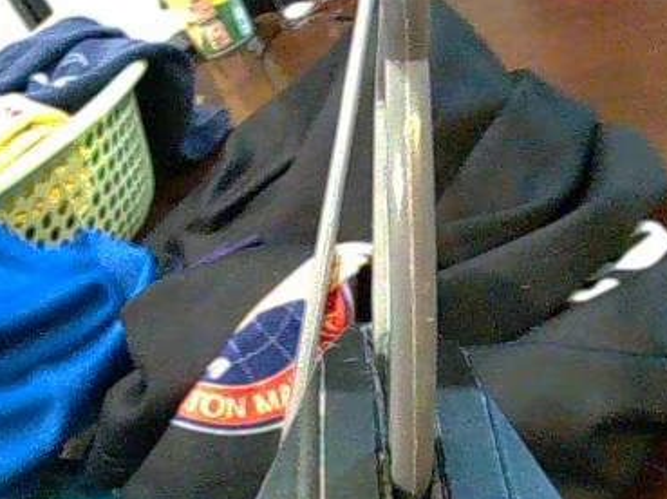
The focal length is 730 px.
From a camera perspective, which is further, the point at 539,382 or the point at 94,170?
the point at 94,170

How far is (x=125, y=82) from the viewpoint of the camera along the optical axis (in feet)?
1.40

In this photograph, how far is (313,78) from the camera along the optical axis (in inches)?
11.73

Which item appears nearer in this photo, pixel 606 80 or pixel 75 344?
pixel 75 344

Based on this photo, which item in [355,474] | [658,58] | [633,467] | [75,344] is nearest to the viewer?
[355,474]

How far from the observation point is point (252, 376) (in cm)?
17.8

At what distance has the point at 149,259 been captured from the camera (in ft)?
1.00

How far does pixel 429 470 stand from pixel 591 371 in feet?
0.36

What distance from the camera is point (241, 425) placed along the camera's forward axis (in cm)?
17.3

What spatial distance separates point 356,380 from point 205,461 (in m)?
0.10

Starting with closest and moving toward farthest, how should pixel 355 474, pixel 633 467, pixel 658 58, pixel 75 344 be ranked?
pixel 355 474, pixel 633 467, pixel 75 344, pixel 658 58

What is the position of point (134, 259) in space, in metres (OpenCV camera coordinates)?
(-0.083, 0.004, 0.305)

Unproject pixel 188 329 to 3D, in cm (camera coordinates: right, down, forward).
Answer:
(-4.2, 2.3, 21.2)

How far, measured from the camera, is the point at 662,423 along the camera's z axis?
17.1 centimetres

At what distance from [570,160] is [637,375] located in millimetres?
87

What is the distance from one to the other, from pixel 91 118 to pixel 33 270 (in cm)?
14.0

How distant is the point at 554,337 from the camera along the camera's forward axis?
0.19 metres

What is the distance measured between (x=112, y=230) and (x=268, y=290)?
0.25 meters

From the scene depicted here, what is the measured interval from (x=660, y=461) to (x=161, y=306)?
14.5cm

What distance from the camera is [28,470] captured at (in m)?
0.24

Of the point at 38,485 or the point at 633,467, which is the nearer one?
the point at 633,467

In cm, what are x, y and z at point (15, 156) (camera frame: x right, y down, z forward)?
(-15.9, -4.6, 36.4)

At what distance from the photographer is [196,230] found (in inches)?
11.48
